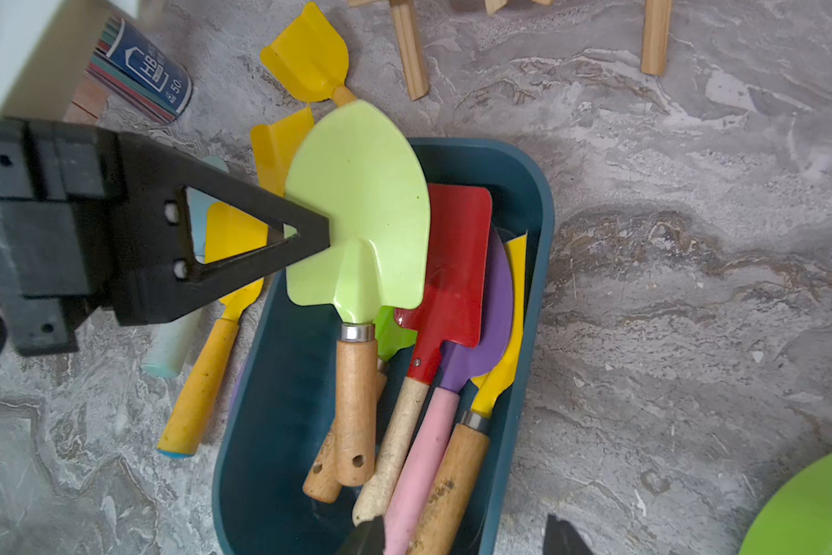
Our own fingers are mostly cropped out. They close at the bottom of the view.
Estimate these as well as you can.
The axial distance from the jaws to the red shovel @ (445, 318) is 160 mm.
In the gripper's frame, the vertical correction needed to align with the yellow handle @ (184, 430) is 101 mm down.
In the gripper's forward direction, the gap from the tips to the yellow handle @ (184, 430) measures 153 mm.
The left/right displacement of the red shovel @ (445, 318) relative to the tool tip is 16 mm to the left.
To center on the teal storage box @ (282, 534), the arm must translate left.
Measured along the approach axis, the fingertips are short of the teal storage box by 84 mm.
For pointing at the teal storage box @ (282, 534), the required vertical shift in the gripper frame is down.
